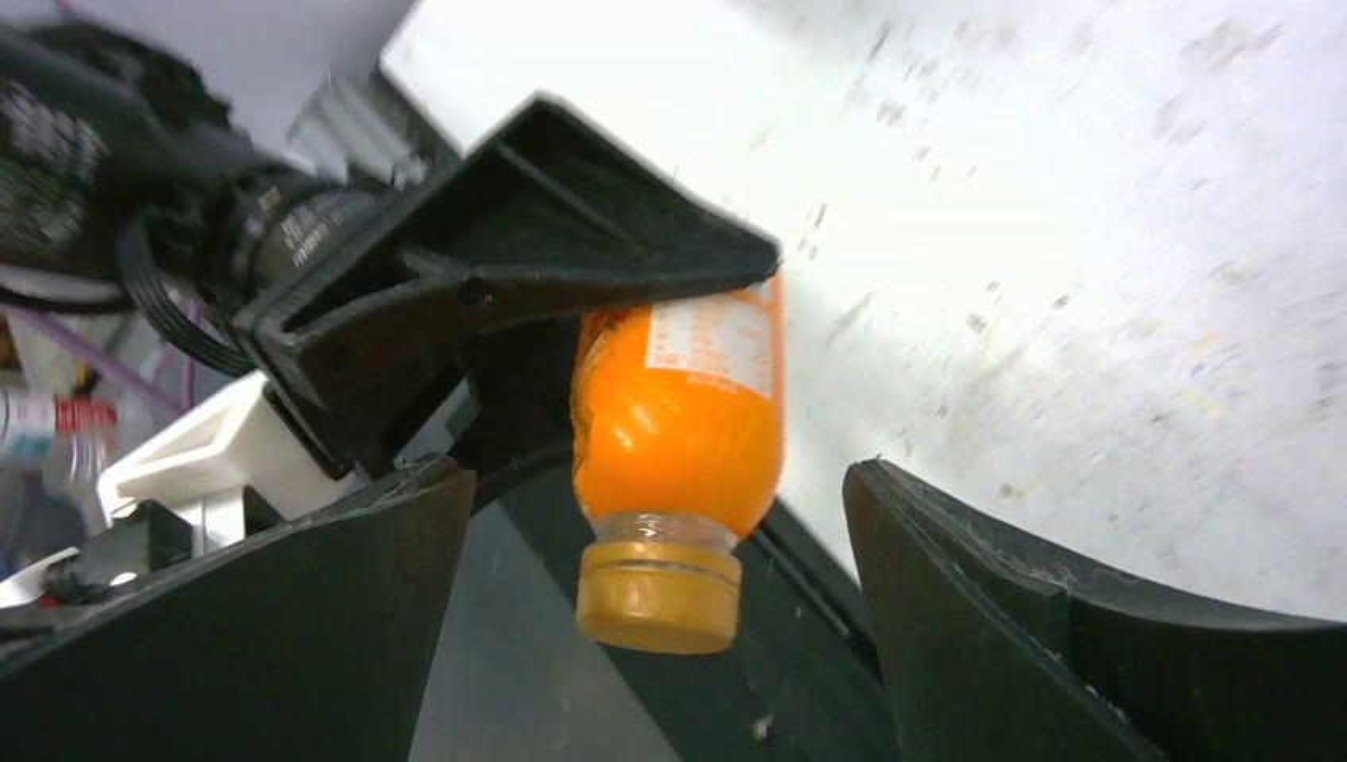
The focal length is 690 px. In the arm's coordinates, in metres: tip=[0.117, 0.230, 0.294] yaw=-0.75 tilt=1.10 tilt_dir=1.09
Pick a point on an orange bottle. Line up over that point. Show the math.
Orange bottle: at (675, 384)
Spot straight below the gripper: (686, 467)
Error right in the image ≈ -0.001 m
Error up in the image ≈ 0.019 m
Image right, in the arm's axes = (cos(yaw), sin(yaw)) = (cos(-0.75), sin(-0.75)) = (0.732, -0.682)
Image up, in the arm's axes = (-sin(yaw), cos(yaw)) = (0.682, 0.732)
Move = error right × image right + error up × image up = -0.001 × (0.732, -0.682) + 0.019 × (0.682, 0.732) = (0.012, 0.015) m
New position = tip + move = (0.117, 0.230) + (0.012, 0.015) = (0.129, 0.245) m
Length of the move = √(0.012² + 0.015²) = 0.019 m
Lined up already (within 0.02 m)? 0.019 < 0.02, so yes
